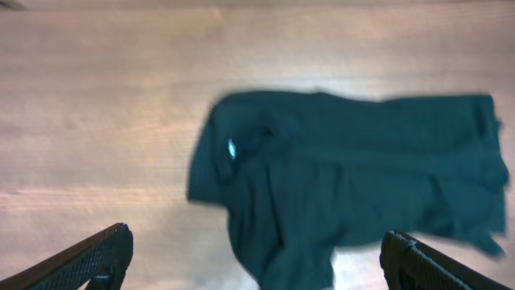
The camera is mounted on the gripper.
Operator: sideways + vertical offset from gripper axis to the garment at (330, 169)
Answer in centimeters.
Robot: Right: 13.2 cm, then down: 18.0 cm.
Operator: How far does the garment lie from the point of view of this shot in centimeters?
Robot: Roughly 48.2 cm.
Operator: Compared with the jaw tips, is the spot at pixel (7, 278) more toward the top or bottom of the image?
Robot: Bottom.
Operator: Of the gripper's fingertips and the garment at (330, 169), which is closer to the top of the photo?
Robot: The garment at (330, 169).
